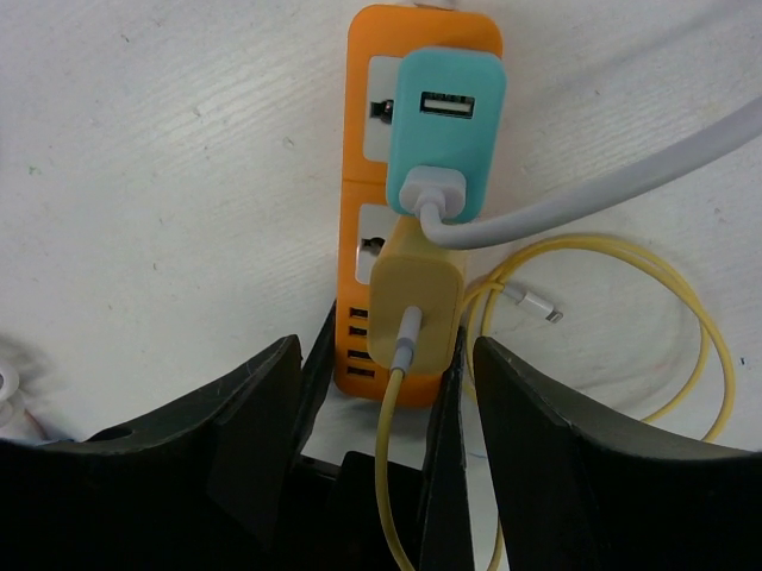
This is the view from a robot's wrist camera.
Vertical direction in the photo, the yellow plug located at (419, 274) to the teal plug located at (450, 89): up.
The gripper backs away from the teal plug located at (450, 89) by moving to the left.
Along the image's vertical axis, the orange socket strip is displaced from the yellow plug located at (419, 274) in this direction: up.
